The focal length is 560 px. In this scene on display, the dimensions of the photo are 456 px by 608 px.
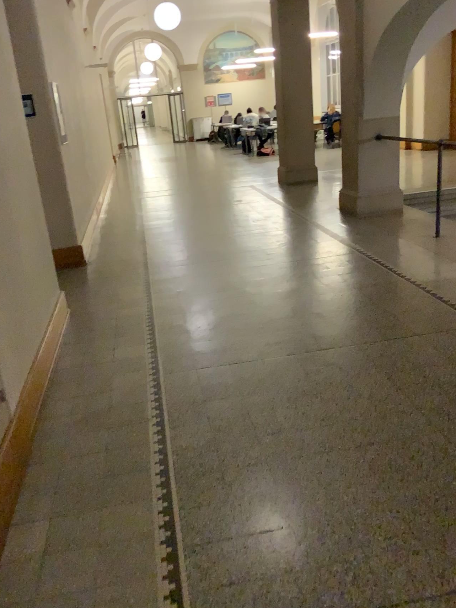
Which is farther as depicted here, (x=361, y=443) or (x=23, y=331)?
(x=23, y=331)

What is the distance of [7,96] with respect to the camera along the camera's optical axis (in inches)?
113

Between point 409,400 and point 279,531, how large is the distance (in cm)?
111

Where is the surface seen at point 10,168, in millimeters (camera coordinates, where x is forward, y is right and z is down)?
(2933, -1140, -709)

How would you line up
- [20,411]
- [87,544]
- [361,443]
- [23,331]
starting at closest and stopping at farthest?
[87,544]
[361,443]
[20,411]
[23,331]

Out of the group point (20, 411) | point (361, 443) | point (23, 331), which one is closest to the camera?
point (361, 443)

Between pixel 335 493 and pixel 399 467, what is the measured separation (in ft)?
1.05

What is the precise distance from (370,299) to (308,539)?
8.15 ft

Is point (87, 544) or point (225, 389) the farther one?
point (225, 389)

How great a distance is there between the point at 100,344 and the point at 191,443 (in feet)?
4.74

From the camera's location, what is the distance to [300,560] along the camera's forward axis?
1.92 meters

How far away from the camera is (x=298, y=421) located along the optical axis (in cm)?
273

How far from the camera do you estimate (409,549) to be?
1.93 m

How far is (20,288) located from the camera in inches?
118

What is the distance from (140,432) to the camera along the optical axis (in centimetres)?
278

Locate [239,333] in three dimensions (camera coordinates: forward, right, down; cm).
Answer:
(381, 8, 20)

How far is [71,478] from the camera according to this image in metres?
2.47

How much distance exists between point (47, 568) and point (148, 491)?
1.60 ft

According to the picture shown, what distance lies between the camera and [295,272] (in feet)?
16.3

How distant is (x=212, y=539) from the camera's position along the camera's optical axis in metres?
2.05

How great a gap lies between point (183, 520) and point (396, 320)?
219 cm

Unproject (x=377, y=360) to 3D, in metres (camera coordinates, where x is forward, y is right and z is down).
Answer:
(3.26, 0.86, 0.32)
